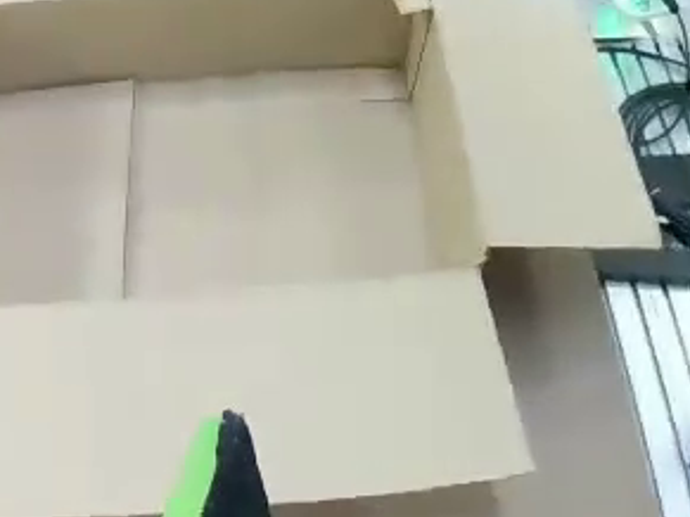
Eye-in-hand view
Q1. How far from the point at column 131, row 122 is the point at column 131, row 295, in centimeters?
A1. 15.1

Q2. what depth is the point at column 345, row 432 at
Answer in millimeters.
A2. 419

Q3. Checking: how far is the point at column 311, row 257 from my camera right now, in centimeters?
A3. 59.7

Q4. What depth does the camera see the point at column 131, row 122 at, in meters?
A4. 0.652

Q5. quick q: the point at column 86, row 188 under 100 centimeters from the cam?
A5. yes

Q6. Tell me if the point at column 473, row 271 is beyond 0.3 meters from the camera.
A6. yes

